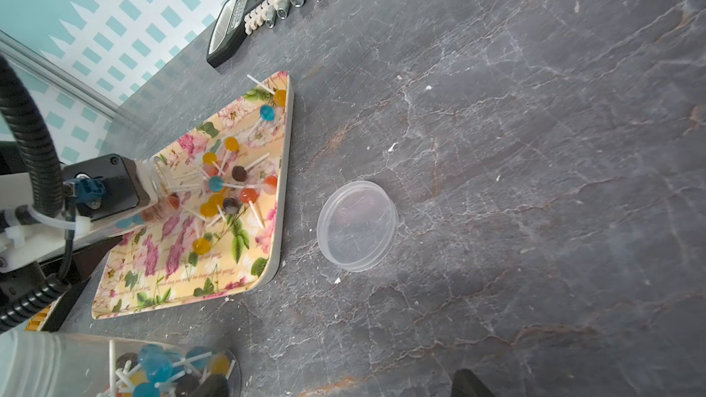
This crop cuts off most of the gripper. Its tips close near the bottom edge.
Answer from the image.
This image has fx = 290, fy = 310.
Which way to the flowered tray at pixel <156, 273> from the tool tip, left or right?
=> Left
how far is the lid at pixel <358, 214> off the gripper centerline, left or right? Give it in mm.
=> 13mm right
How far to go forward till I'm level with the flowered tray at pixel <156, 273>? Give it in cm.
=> 20.0cm
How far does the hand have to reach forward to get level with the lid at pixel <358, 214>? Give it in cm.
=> 11.7cm
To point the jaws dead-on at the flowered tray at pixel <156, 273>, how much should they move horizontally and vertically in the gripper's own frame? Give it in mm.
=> 201mm left, then 91mm down
